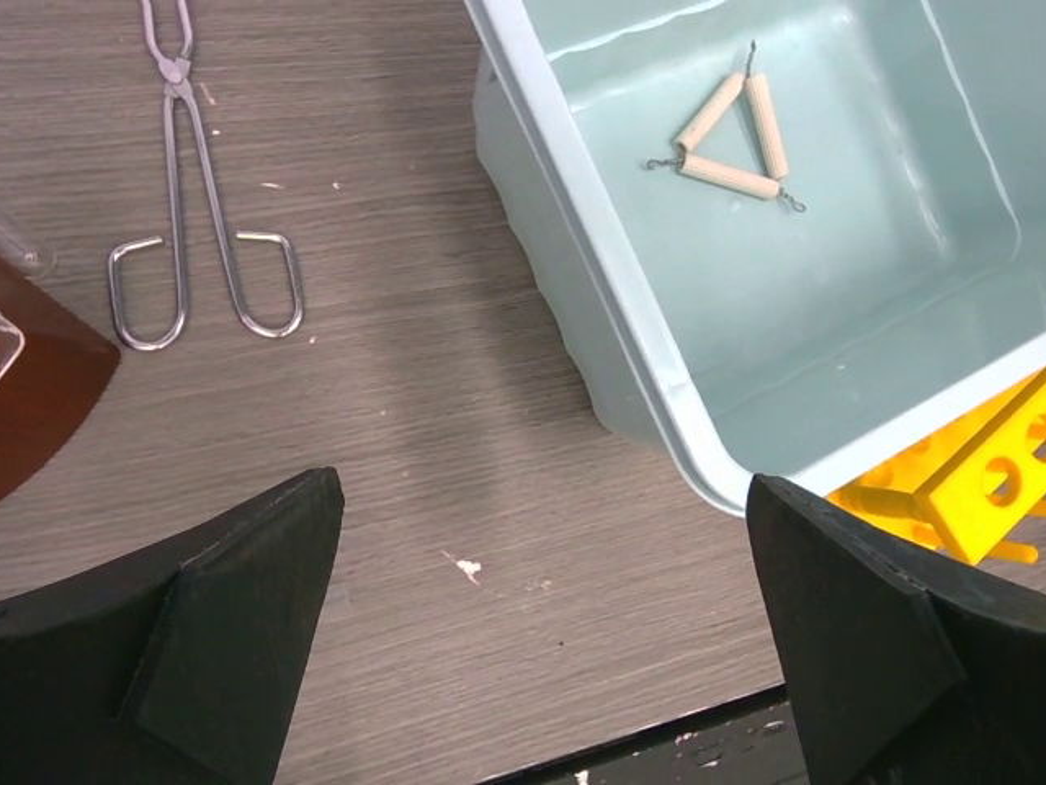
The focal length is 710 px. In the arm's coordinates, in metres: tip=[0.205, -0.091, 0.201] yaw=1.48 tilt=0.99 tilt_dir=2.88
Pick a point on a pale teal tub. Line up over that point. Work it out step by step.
Pale teal tub: pixel (1019, 131)
Spot straight below the gripper: (441, 468)
Error right in the picture ≈ 0.280 m
Error up in the picture ≈ 0.171 m
Picture right, in the arm's axes = (cos(yaw), sin(yaw)) = (cos(1.48), sin(1.48)) = (0.091, 0.996)
Picture up, in the arm's axes = (-sin(yaw), cos(yaw)) = (-0.996, 0.091)
Move = error right × picture right + error up × picture up = 0.280 × (0.091, 0.996) + 0.171 × (-0.996, 0.091) = (-0.145, 0.294) m
New position = tip + move = (0.205, -0.091) + (-0.145, 0.294) = (0.060, 0.203) m
Distance to move = √((-0.145)² + 0.294²) = 0.328 m
Lined up already (within 0.02 m)? 0.328 ≥ 0.02, so no
